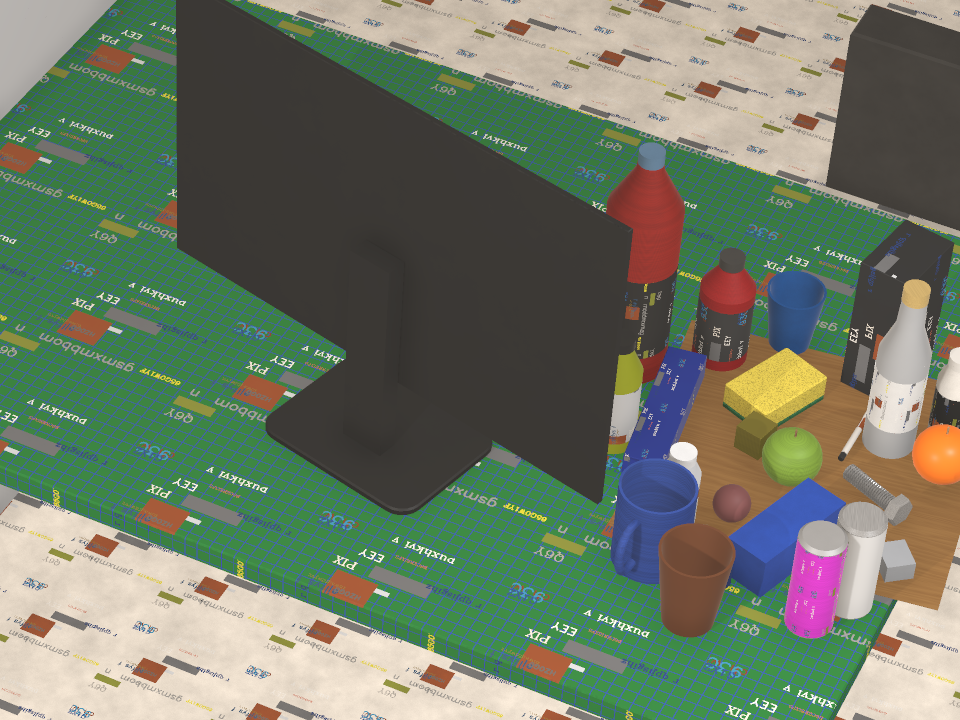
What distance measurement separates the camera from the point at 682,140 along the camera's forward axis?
5.279 meters

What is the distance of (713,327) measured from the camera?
3.870 metres

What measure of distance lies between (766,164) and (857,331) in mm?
1424

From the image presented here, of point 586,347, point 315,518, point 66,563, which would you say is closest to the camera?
point 586,347

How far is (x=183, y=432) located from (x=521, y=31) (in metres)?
1.837

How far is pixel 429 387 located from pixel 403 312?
0.094 metres

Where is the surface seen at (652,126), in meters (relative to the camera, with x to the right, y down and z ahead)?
(0.272, -0.369, 5.301)

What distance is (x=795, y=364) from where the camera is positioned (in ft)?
12.711

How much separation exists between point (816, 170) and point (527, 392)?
177.0 cm

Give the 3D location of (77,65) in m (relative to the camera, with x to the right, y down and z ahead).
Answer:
(-0.512, -0.375, 4.273)

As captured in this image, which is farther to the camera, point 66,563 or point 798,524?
point 66,563

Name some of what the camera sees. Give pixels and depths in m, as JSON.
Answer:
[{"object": "box", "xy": [666, 406], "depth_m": 3.811}, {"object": "block", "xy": [779, 535], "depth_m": 3.640}]

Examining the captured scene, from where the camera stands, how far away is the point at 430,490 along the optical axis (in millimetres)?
3723

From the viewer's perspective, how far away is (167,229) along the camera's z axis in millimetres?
4044

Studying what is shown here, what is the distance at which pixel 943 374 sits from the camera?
3790mm

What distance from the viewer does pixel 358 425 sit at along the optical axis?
3.756m

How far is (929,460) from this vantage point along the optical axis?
3.753 m

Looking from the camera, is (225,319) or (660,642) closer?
(660,642)
